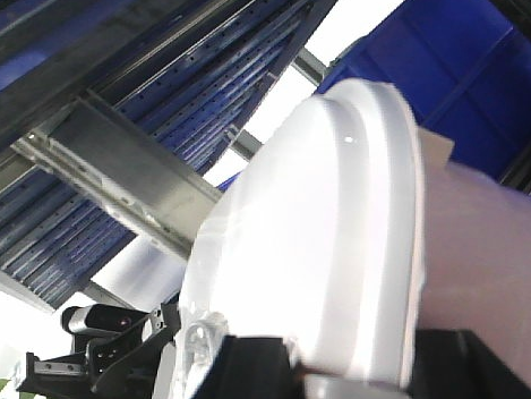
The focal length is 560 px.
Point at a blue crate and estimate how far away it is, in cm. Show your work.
Position in the image: (453, 56)
Endpoints: (380, 24), (517, 152)
Apparent span = √((517 - 380)² + (152 - 24)²) = 187 px
Real span ≈ 31.3 cm
Depth = focal length × real span / apparent span = 560 × 31.3 / 187 = 93.7 cm
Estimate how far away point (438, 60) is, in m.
0.932
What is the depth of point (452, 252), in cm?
12.5
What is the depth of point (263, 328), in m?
0.120
